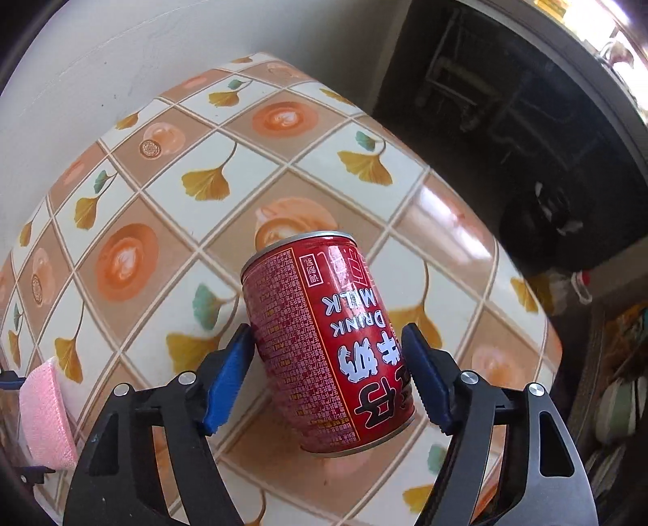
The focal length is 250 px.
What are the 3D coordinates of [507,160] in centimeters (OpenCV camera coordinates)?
(76.2, -47.1, 80.7)

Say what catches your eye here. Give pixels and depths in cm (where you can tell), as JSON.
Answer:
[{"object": "tiled table", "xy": [122, 259], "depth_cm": 15.9}, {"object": "red milk-drink can", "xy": [324, 348], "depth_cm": 8.7}, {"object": "black bag", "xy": [543, 219], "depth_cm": 60.6}, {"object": "bottle", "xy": [579, 283]}]

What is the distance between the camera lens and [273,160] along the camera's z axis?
21.3 centimetres

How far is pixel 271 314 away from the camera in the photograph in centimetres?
9.6

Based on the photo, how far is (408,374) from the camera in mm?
96

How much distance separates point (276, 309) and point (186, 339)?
4.08 inches

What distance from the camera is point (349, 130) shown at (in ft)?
0.793

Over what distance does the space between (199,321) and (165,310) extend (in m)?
0.031

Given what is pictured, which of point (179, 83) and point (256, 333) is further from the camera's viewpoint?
point (179, 83)

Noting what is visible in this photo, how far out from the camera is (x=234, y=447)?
12.8cm

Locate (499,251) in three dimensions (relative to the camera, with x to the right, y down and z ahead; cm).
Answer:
(17.2, -1.8, 21.5)

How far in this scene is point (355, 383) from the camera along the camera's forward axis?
0.273 feet

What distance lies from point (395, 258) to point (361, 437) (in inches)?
5.60

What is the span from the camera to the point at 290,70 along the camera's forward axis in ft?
0.934

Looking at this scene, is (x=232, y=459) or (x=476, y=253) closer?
(x=232, y=459)

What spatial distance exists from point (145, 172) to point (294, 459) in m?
0.290

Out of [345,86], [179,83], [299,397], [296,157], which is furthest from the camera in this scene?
[345,86]

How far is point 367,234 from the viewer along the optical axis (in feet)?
0.650
